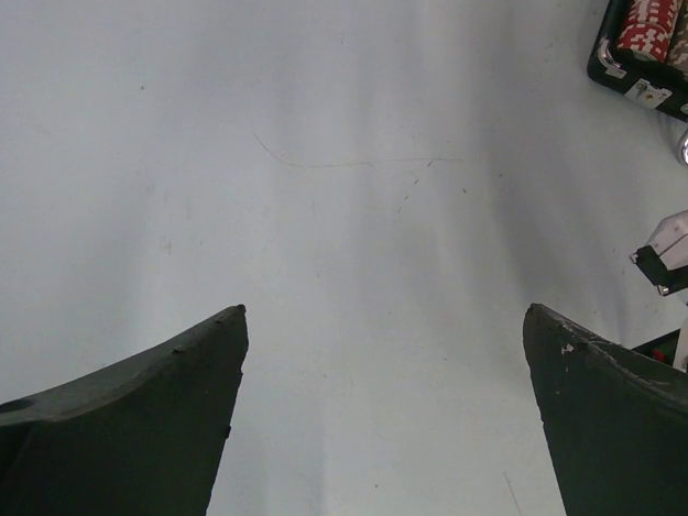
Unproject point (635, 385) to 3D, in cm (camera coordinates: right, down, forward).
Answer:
(5.2, 2.3, 7.9)

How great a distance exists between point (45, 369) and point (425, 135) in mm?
320

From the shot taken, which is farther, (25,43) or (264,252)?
(25,43)

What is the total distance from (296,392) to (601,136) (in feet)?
1.045

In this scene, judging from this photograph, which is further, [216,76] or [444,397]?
[216,76]

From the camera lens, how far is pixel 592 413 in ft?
0.310

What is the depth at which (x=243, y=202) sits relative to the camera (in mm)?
362

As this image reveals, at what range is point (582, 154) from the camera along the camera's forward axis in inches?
14.69

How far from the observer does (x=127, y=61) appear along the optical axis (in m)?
0.383

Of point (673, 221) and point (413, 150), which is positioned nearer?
point (673, 221)

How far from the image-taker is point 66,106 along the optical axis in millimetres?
375

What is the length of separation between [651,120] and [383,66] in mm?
233

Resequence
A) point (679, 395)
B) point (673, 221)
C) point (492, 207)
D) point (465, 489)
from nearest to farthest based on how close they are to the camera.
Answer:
1. point (679, 395)
2. point (673, 221)
3. point (465, 489)
4. point (492, 207)

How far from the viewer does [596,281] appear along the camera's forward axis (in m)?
0.353

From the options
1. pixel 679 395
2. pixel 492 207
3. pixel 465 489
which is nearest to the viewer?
pixel 679 395

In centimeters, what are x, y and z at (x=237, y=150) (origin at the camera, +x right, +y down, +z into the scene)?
(-8.0, -8.2, 37.0)

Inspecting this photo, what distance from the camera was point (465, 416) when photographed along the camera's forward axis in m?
0.334

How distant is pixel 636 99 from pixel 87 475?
438 mm

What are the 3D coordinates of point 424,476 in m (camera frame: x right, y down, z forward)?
(0.057, 0.153, 0.327)

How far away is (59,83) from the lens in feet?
1.244

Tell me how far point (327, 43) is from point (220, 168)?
0.445 ft

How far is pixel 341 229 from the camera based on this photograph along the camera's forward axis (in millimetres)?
359

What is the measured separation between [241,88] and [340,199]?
0.119 m
